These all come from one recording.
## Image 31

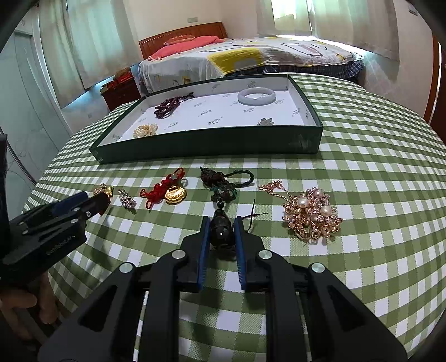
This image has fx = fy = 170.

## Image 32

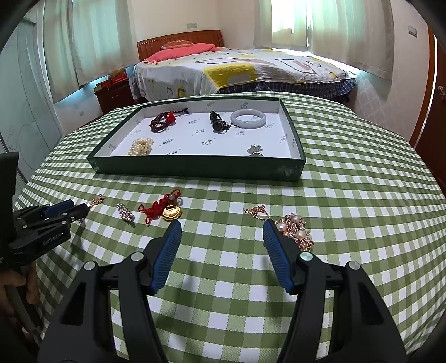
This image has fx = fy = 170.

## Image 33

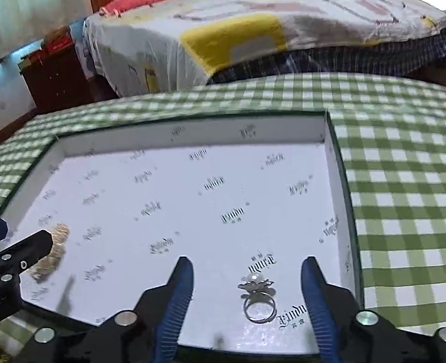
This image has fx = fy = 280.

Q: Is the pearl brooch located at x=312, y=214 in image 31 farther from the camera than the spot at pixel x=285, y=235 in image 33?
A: No
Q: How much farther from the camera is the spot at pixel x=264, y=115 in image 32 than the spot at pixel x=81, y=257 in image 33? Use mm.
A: 92 millimetres
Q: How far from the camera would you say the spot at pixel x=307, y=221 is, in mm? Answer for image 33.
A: 200 millimetres
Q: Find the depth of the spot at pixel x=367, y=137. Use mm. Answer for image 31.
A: 170 millimetres
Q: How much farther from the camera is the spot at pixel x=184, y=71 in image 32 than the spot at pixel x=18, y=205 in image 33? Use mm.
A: 346 millimetres
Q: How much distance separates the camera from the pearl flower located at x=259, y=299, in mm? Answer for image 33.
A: 163 millimetres
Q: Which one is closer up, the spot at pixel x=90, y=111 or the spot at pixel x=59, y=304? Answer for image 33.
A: The spot at pixel x=59, y=304
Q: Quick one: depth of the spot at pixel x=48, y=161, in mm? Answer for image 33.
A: 309 millimetres
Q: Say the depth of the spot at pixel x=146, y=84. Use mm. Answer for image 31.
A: 1630 millimetres
